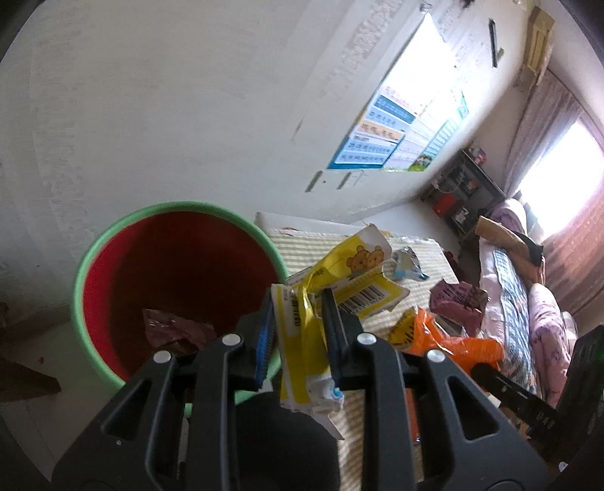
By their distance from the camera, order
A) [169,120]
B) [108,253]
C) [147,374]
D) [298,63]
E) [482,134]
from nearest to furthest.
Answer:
1. [147,374]
2. [108,253]
3. [169,120]
4. [298,63]
5. [482,134]

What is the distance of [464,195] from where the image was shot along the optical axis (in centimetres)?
207.7

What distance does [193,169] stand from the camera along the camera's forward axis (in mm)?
396

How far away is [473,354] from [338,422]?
0.155 metres

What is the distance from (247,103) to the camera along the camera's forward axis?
1.150 ft

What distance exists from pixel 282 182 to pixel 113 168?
43.2 cm

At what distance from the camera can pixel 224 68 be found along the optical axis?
26.8 centimetres

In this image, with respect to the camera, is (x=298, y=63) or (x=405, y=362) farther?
(x=298, y=63)

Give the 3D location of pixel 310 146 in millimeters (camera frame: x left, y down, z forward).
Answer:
(-24, -233, 561)

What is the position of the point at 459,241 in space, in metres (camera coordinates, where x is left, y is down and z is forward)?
(-1.692, 0.043, 2.059)

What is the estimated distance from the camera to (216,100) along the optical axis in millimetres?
310

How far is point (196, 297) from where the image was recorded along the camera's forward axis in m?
0.366

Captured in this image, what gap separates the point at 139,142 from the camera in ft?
0.902

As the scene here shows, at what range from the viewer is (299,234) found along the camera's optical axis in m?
0.366

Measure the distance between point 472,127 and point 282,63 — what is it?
206.5 centimetres

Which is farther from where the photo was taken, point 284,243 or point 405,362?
point 284,243

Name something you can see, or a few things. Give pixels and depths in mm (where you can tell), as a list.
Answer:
- bed (521, 295)
- yellow bear-print wrapper (362, 272): 120 mm
- maroon wrapper (174, 329): 331 mm

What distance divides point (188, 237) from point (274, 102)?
11.34 inches
